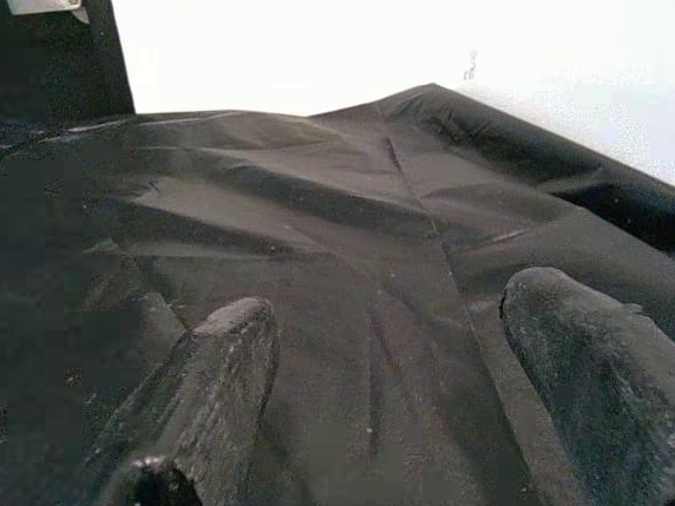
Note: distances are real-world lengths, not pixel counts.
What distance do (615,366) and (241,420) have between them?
0.055 metres

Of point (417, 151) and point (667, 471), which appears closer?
point (667, 471)

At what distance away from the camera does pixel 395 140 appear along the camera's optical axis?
1.274 ft

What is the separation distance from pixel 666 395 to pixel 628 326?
13 mm

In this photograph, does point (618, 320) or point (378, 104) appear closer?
point (618, 320)

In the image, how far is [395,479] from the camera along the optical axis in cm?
11.9

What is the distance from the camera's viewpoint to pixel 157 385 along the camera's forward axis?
0.068 meters

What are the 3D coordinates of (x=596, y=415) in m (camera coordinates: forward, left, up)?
(0.069, -0.038, -0.024)

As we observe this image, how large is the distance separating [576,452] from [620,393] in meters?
0.018

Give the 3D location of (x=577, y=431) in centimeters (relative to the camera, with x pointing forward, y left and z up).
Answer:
(7.4, -3.8, -2.8)

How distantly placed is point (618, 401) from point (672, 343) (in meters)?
0.012

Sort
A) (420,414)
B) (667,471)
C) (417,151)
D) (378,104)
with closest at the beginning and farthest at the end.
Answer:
1. (667,471)
2. (420,414)
3. (417,151)
4. (378,104)

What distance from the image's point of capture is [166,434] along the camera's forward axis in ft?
0.198

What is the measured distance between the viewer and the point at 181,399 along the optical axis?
6.5 centimetres

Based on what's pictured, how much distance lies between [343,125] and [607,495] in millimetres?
409

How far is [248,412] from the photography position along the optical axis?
0.263 ft

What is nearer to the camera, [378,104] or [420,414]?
[420,414]

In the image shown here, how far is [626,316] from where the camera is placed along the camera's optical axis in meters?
0.071

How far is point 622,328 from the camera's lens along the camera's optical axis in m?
0.068

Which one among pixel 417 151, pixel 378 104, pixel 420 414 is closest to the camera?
pixel 420 414

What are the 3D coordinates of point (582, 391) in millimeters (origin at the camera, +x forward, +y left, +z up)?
(72, -37, -21)

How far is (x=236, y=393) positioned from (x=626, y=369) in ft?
0.179

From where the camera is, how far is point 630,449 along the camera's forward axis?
0.206ft
